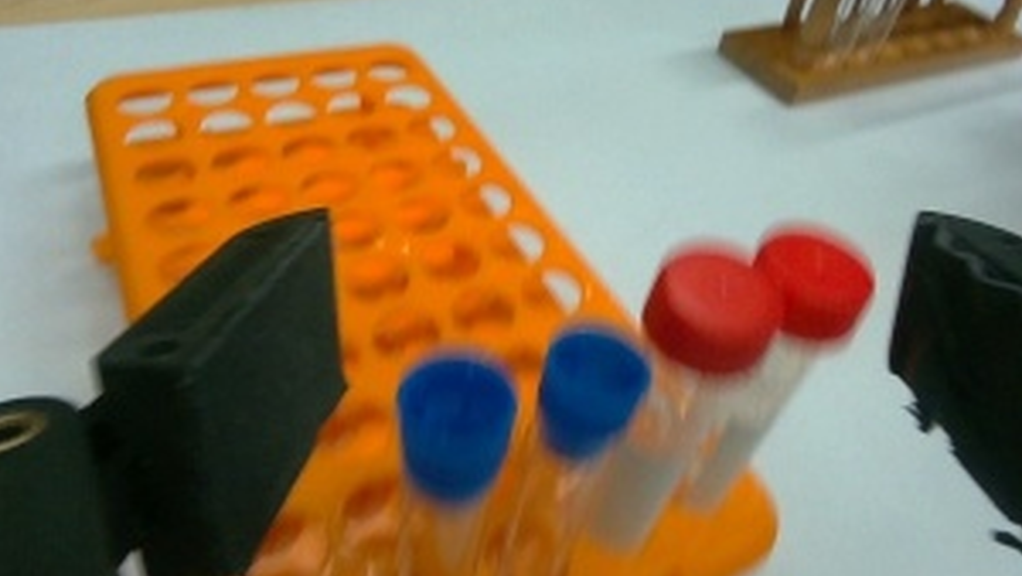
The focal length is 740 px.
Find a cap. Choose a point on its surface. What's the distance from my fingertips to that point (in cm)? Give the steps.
Where the fingertips would meet: pixel (611, 279), depth ≈ 11.4 cm
Cap: pixel (710, 308), depth ≈ 11.2 cm
Forward = object depth − fingertip depth = 11.2 − 11.4 = -0.2 cm
Right of the fingertips ≈ 1.5 cm
Down from the fingertips ≈ 0.4 cm
Straight-line distance = √(forward² + right² + down²) = √((-0.2)² + 1.5² + 0.4²) = 1.6 cm
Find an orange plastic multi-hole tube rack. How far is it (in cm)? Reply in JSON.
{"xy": [233, 141], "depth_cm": 25.1}
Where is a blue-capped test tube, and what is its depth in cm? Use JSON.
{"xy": [454, 390], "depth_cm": 10.2}
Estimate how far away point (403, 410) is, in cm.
9.8
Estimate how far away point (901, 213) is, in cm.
36.1
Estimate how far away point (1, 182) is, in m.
0.29
